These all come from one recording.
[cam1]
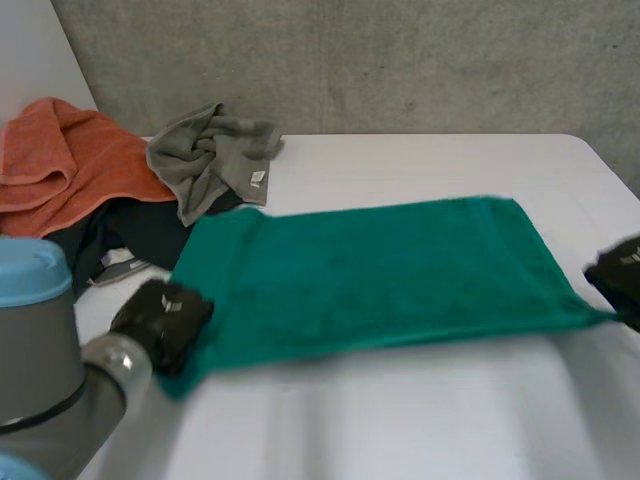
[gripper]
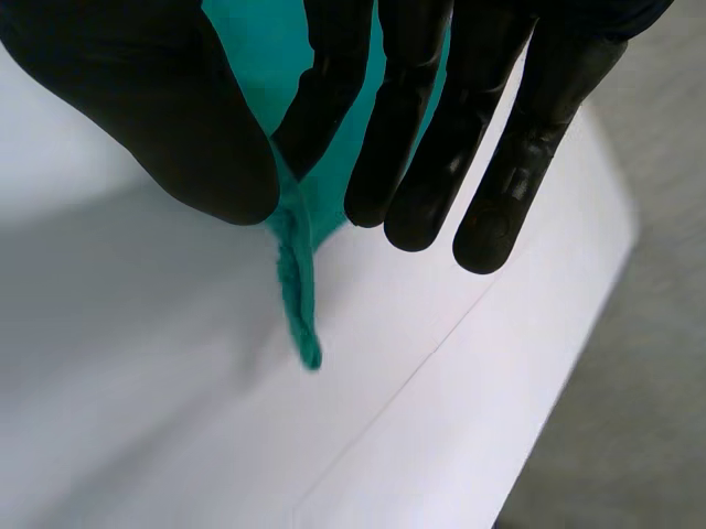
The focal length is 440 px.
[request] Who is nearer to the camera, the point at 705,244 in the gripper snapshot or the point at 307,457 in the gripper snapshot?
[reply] point at 307,457 in the gripper snapshot
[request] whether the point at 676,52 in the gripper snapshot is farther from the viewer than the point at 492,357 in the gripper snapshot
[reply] yes
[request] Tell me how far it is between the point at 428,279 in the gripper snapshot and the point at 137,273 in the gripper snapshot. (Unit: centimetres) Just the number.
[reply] 19.5
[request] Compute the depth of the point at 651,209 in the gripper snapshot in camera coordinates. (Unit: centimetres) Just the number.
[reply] 63.8
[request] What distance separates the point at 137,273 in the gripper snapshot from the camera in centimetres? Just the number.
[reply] 19.4
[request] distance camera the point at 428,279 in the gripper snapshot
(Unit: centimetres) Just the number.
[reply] 31.6
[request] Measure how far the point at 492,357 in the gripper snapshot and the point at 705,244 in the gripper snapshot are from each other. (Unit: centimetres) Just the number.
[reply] 49.0
